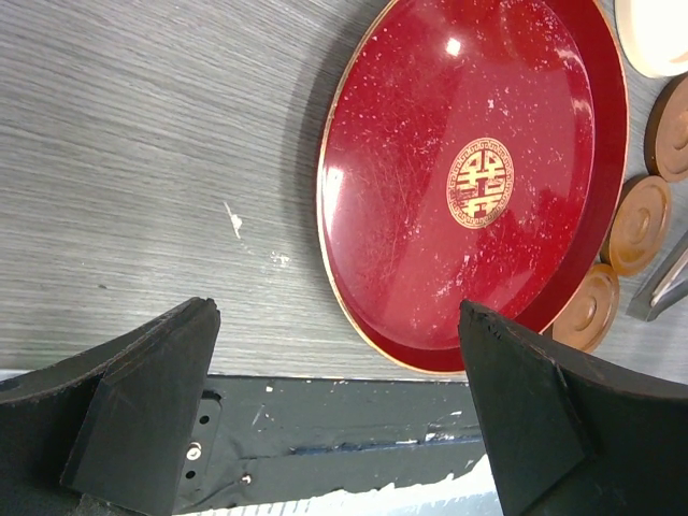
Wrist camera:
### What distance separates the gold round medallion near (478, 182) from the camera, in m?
Depth: 0.327 m.

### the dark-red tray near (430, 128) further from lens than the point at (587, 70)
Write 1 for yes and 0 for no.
0

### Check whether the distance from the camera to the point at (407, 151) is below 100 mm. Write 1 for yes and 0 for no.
0

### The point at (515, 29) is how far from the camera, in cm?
It's about 30.4 cm away.

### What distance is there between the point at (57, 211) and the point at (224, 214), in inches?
~3.2 in

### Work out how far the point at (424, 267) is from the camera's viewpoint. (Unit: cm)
The camera is 32.3 cm from the point at (424, 267).

